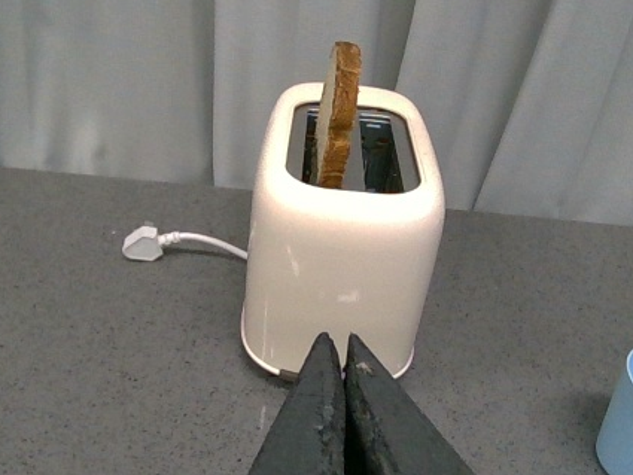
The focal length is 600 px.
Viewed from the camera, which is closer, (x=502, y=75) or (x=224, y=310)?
(x=224, y=310)

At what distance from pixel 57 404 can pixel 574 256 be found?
0.528 m

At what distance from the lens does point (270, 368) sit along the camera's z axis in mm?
439

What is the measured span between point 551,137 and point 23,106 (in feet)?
1.931

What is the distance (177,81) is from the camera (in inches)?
25.00

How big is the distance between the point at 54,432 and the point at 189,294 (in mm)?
172

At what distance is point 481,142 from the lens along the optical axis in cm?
66.1

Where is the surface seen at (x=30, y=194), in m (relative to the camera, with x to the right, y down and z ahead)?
(-0.322, -0.049, 0.648)

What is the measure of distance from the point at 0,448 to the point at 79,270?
0.654 feet

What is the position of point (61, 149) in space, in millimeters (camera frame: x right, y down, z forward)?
(-306, -106, 695)

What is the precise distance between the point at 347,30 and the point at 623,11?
9.91 inches

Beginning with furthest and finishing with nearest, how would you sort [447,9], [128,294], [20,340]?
[447,9] → [128,294] → [20,340]

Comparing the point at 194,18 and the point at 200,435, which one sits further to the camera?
the point at 194,18

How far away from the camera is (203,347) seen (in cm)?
47.7

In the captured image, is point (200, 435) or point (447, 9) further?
point (447, 9)

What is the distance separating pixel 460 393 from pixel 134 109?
452 millimetres

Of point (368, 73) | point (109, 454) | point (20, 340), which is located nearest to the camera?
point (109, 454)

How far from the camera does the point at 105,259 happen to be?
22.11 inches

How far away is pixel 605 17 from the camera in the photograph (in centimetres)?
56.8

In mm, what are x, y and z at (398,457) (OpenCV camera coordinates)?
(10, 26, 70)

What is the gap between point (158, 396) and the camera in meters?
0.431

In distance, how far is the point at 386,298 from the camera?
40.1cm

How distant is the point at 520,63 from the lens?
0.613 m
